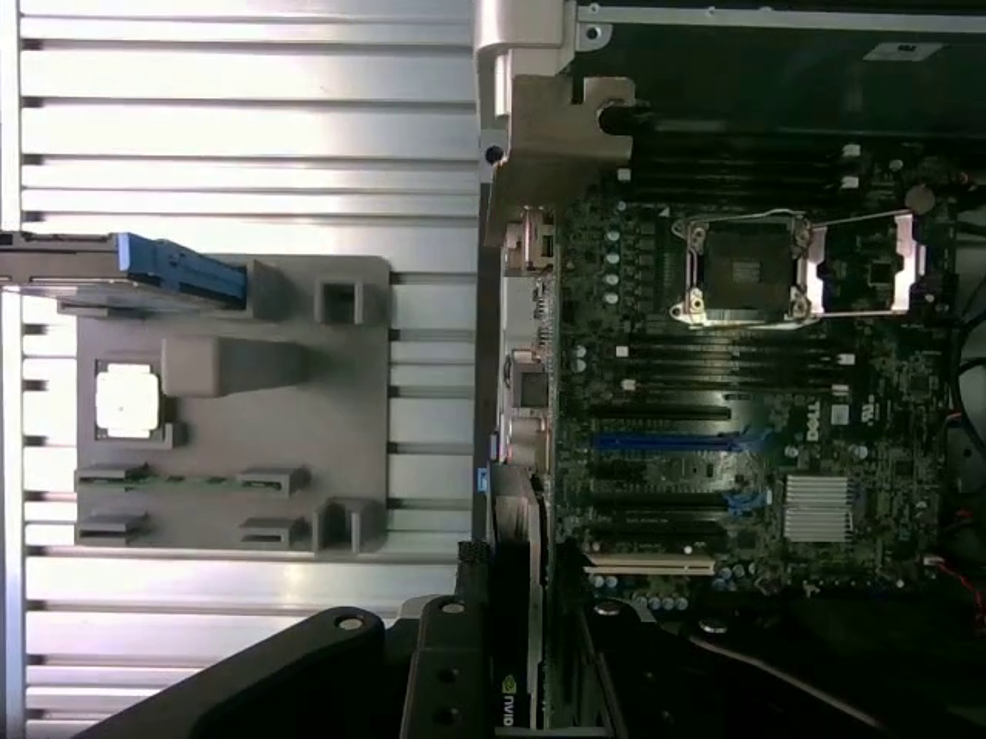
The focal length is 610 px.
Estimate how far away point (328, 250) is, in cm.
42.8
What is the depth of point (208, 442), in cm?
42.7
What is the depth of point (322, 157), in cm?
42.6
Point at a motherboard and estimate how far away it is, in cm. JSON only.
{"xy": [747, 316], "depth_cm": 40.6}
